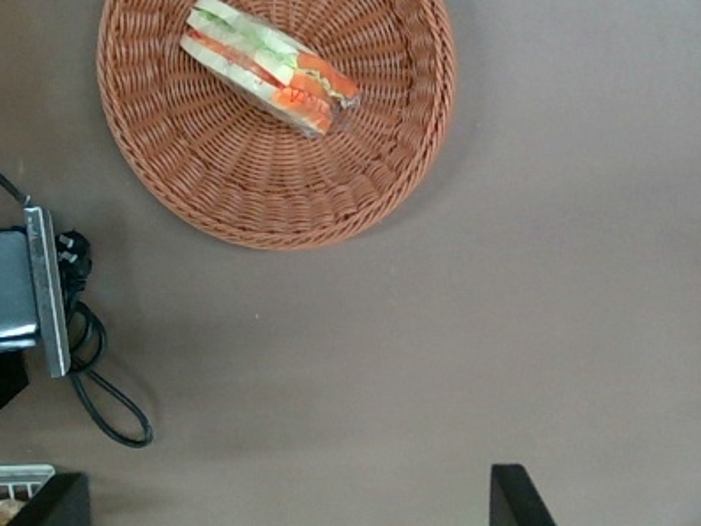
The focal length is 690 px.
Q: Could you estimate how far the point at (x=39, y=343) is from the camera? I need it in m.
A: approximately 0.641 metres
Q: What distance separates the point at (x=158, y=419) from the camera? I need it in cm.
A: approximately 72.0 centimetres
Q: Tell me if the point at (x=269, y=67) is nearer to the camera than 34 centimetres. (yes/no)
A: no
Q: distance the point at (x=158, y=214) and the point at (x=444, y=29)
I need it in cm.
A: approximately 31.5 centimetres
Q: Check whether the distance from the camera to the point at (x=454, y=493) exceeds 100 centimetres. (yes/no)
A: no
